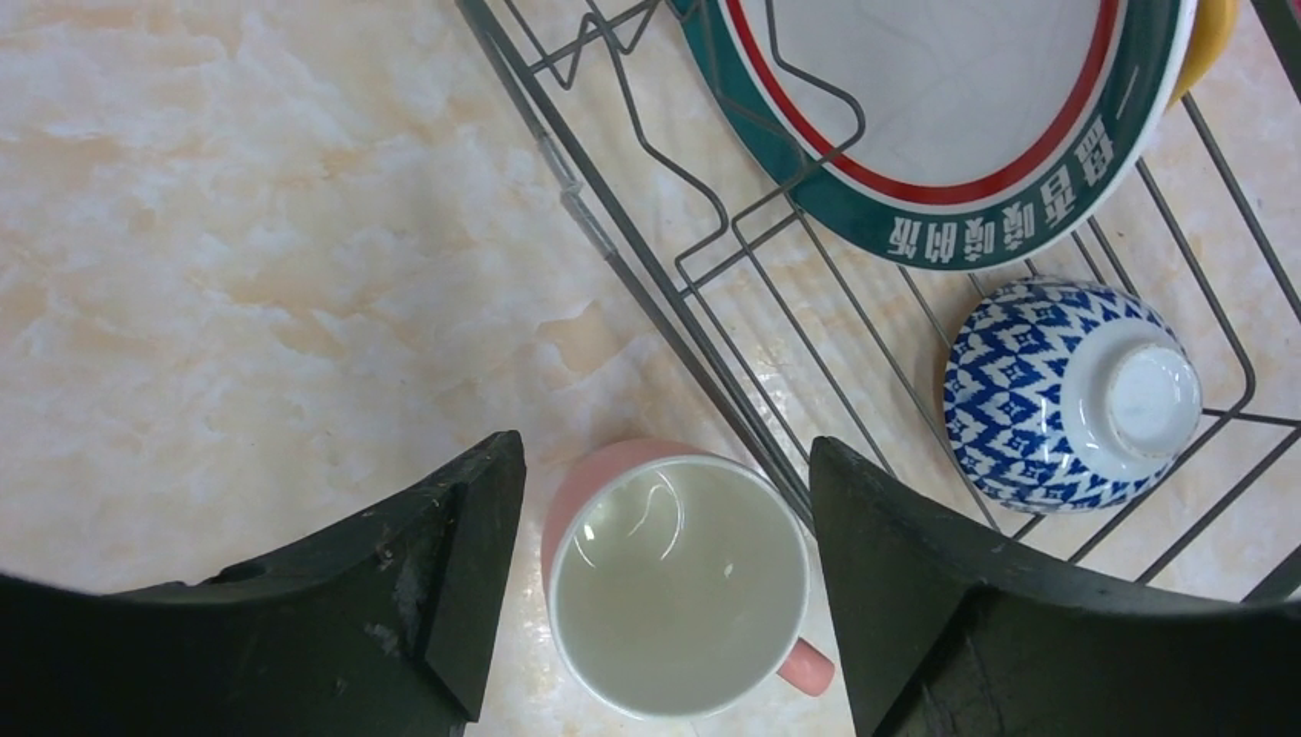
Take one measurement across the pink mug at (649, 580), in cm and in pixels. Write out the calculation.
Actual span ≈ 8.2 cm
Edge pixels: (546, 600), (805, 552)
Span in pixels = √((805 − 546)² + (600 − 552)²) = 263 px
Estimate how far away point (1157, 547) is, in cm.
36.9
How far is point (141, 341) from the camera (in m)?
0.254
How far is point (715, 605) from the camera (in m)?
0.237
